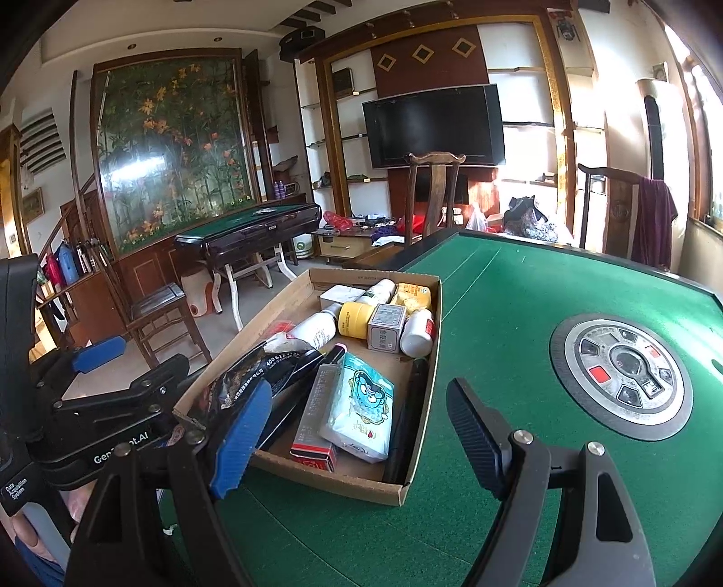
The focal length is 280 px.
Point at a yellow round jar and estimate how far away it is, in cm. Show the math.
Position in the image: (356, 318)
Endpoints: (350, 337), (358, 302)
Apparent span = sqrt((358 - 350)**2 + (337 - 302)**2) = 36 px
True span ~ 4.0 cm
Depth = focal length * true span / apparent span = 280 * 4.0 / 36 = 31.1 cm
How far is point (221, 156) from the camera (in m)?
2.54
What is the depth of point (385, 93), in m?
2.02
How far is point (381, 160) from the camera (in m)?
2.34
